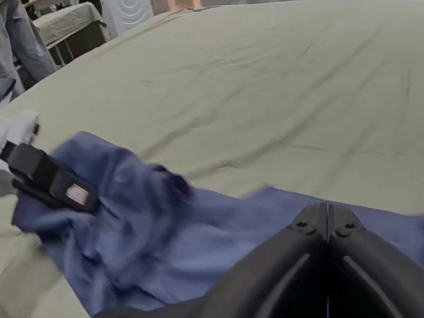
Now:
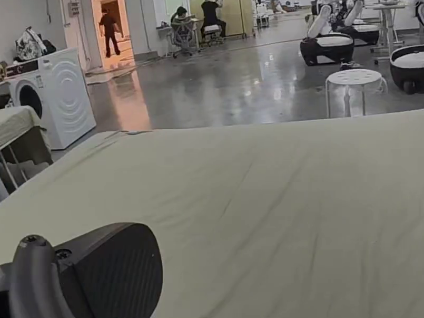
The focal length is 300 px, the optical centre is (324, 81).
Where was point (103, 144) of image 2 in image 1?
[171, 17]
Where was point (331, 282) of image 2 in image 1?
out of view
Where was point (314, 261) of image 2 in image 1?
[408, 94]
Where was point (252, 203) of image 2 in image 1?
[334, 48]
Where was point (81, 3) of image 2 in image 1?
out of view
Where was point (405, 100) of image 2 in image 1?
out of view
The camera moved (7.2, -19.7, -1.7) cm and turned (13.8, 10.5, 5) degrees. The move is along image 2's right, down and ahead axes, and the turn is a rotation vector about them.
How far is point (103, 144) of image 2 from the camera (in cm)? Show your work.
Same point in image 1: (171, 17)
Lens distortion: too large to triangulate
Depth by eye ≈ 102.1 cm
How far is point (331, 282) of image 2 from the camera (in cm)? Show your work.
Same point in image 1: out of view, so can't triangulate
Depth by eye ≈ 42.2 cm
